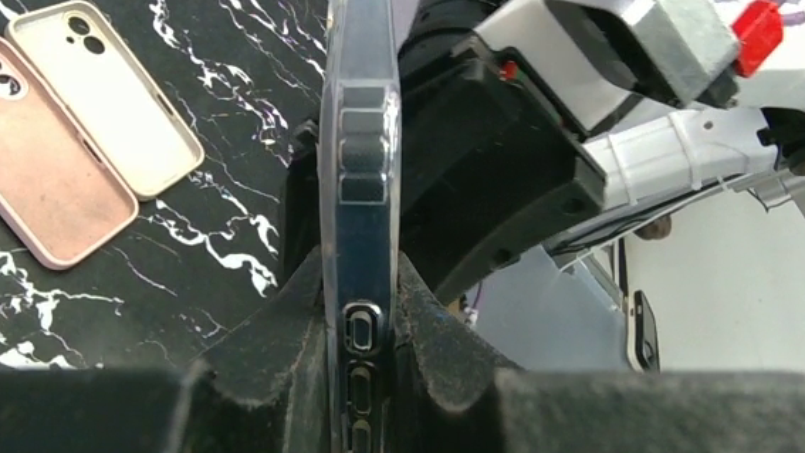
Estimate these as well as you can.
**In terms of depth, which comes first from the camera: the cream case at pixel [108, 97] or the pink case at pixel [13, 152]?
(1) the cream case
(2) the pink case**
(2)

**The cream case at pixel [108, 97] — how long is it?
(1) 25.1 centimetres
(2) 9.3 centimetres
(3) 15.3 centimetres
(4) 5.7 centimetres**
(3)

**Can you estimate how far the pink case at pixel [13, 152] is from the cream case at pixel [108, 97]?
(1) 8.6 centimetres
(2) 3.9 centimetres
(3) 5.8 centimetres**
(1)

